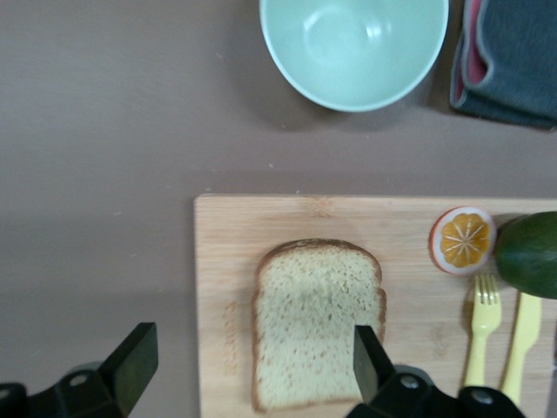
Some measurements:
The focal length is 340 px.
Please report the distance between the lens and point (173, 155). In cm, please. 26.8
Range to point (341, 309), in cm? 28.5
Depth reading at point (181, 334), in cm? 29.3
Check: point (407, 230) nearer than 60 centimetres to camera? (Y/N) Y
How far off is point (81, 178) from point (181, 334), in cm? 15.4
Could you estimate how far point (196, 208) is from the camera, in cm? 26.3
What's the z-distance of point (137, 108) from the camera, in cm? 26.0
